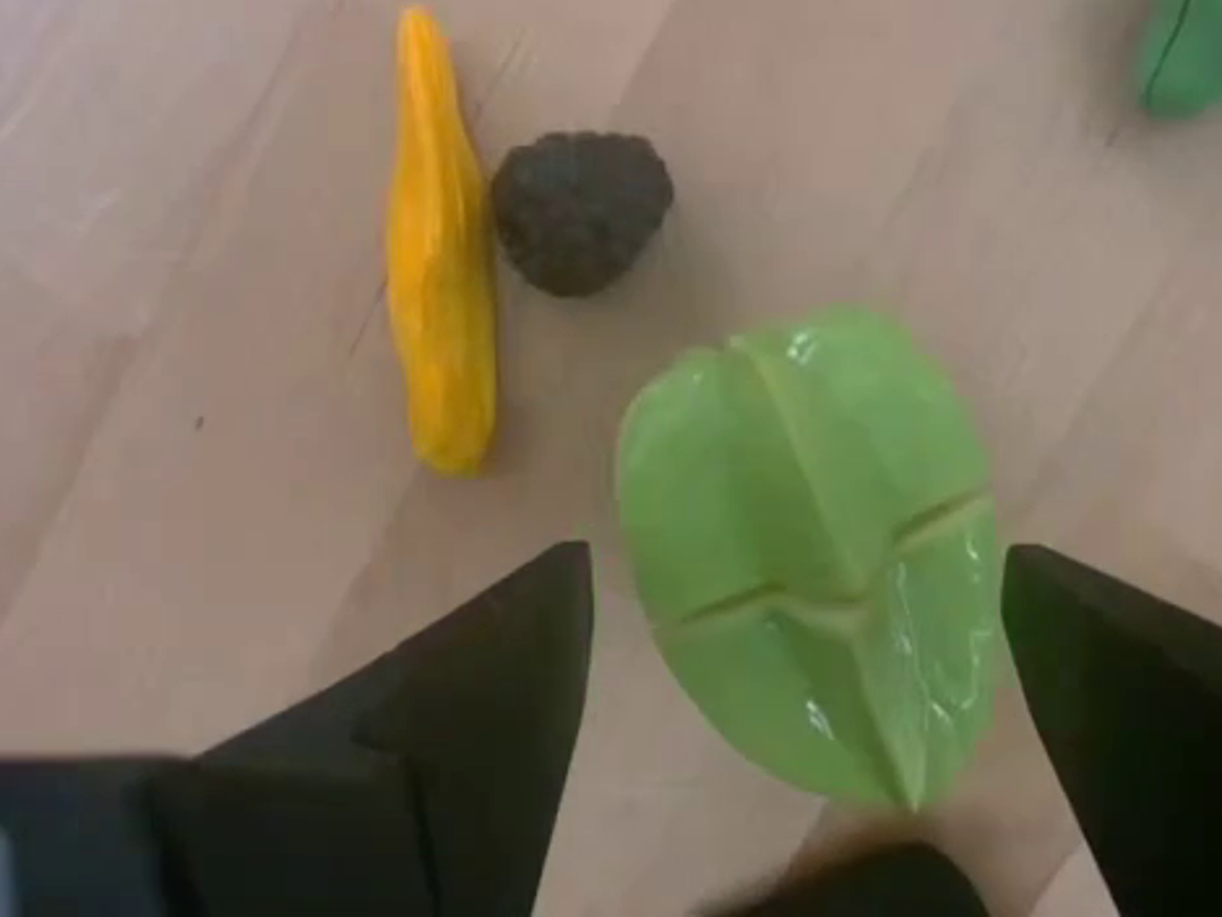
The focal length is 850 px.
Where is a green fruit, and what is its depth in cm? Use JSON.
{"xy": [803, 501], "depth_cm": 10.4}
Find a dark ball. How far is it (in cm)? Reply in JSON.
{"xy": [584, 188], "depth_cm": 11.6}
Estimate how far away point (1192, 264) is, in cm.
14.3
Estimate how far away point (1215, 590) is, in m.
0.157
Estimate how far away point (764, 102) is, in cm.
13.2
